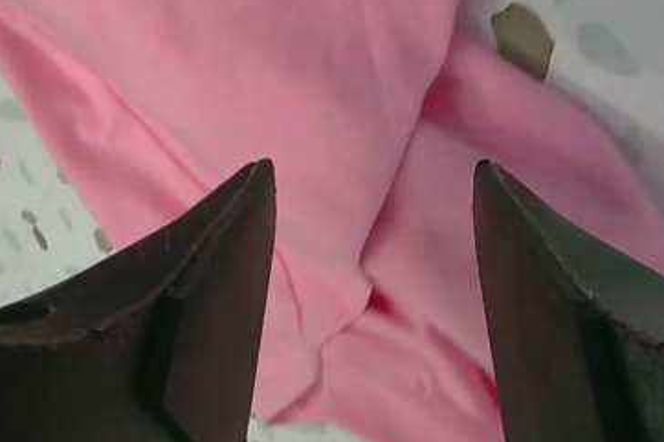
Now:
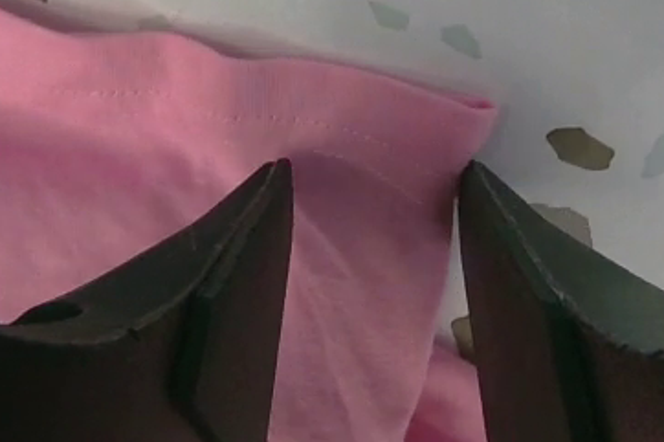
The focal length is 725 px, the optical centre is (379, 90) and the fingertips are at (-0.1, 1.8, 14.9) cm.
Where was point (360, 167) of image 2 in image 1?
out of view
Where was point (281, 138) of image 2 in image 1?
out of view
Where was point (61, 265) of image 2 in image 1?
out of view
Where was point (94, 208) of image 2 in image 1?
out of view
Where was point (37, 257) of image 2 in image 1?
out of view
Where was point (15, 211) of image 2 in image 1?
out of view
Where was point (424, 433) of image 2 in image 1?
[442, 103]
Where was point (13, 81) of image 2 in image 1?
out of view
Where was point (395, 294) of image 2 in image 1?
out of view
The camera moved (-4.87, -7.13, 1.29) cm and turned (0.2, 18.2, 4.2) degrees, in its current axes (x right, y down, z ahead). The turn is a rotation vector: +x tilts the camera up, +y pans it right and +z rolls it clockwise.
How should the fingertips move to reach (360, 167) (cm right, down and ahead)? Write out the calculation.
Same point in image 1: out of view, so can't triangulate
Depth ≈ 14.9 cm
Right of the camera = (x - centre x) * depth / focal length = (360 - 379) * 14.9 / 725 = -0.4 cm
Down from the camera = (y - centre y) * depth / focal length = (167 - 90) * 14.9 / 725 = 1.6 cm
Offset = (right, down, depth) - fingertips = (-0.4, 1.6, 14.9) - (-0.1, 1.8, 14.9) = (-0.3, -0.2, 0.0) cm
Between the fingers? yes
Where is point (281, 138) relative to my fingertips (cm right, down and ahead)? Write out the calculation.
Same point in image 1: out of view, so can't triangulate
Depth ≈ 14.8 cm
Right of the camera = (x - centre x) * depth / focal length = (281 - 379) * 14.8 / 725 = -2.0 cm
Down from the camera = (y - centre y) * depth / focal length = (138 - 90) * 14.8 / 725 = 1.0 cm
Offset = (right, down, depth) - fingertips = (-2.0, 1.0, 14.8) - (-0.1, 1.8, 14.9) = (-1.9, -0.8, -0.1) cm
Between the fingers? maybe
